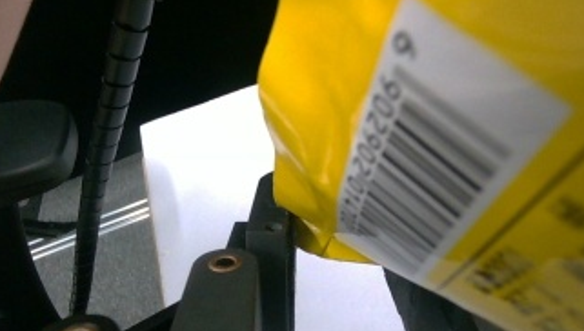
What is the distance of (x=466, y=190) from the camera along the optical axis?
0.059m

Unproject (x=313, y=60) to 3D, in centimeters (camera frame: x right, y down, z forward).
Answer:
(0.4, -1.9, 7.3)

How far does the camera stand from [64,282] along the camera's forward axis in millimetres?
1028

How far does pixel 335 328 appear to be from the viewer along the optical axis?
0.209 metres

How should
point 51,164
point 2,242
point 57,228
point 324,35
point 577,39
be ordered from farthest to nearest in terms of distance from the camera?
point 57,228 > point 2,242 > point 51,164 > point 324,35 > point 577,39

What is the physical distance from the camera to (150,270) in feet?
3.371

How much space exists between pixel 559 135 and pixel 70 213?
1.340 m

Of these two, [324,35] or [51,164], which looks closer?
[324,35]

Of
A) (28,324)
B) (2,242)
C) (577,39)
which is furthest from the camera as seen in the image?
(28,324)

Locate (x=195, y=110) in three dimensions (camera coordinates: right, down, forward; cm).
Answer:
(-8.9, -5.1, 37.2)

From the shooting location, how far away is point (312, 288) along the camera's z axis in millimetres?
229

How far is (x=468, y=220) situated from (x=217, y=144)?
288mm

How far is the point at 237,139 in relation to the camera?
334 millimetres

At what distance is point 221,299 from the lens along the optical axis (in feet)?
0.214

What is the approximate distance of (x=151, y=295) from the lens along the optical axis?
97.5 centimetres

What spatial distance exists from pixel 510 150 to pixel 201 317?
0.170ft

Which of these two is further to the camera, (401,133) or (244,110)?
(244,110)

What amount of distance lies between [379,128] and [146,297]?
1.035 metres

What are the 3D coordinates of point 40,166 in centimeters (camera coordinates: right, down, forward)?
(-13.6, 0.1, 21.8)

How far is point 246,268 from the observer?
0.074 m

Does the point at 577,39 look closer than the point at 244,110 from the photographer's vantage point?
Yes

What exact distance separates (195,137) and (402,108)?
0.303 metres
